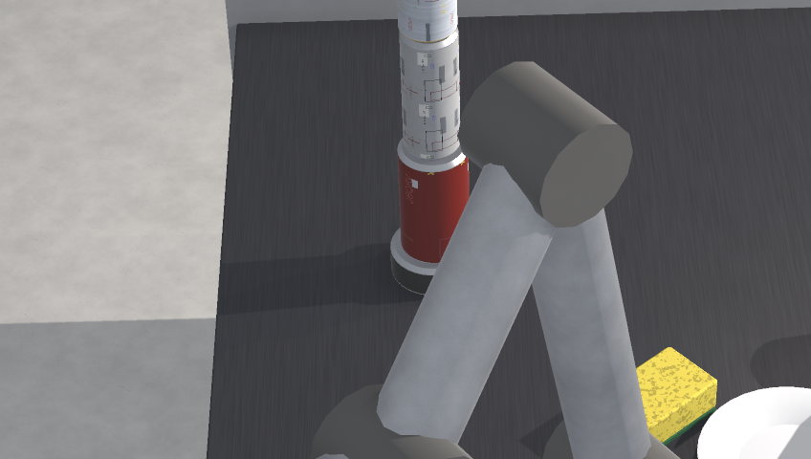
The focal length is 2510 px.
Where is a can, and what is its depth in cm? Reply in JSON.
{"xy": [430, 97], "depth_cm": 226.0}
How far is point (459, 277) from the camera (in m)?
1.761
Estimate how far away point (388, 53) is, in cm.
269.7
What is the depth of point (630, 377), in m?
1.959
